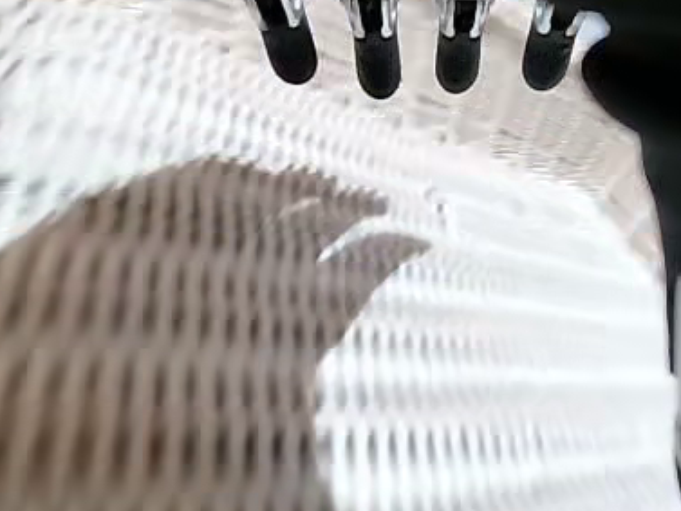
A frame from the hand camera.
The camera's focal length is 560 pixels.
Guess how far point 575,315 is from the lens. Measure in cm.

22.8 cm.

how far away is point 298,233 from the camera in this shot
Measure in cm.

17.3 cm.

Which object, point 564,311 or point 609,248, has more distance to the camera?

Point 609,248.

Is point 309,410 located more distant from the camera compared to point 643,436? True or false?

False.

Report the depth value at point 486,333. Measure in cm.

18.9 cm.

Point 309,410 and point 298,233: distance? Measure in cm.

5.8 cm.

